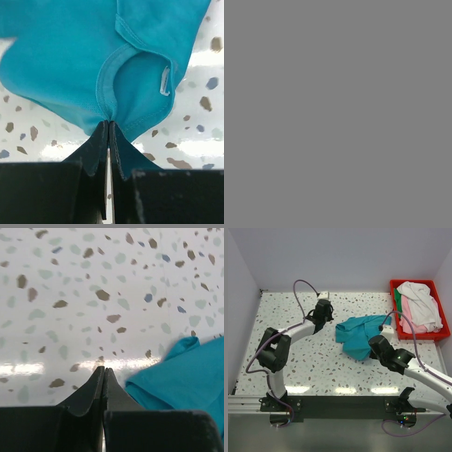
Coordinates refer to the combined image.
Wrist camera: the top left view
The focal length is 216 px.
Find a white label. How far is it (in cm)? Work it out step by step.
Location: (165, 81)
Edges: (164, 68), (164, 95)
Apparent span = 95 - 68 = 27 px
Physical span ≈ 3.1 cm
Depth = focal length · physical span / apparent span = 216 · 3.1 / 27 = 24.8 cm
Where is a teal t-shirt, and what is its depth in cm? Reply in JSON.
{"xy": [68, 38], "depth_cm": 26.1}
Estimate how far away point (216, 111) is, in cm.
25.9
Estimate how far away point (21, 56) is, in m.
0.27
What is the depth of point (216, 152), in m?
0.26
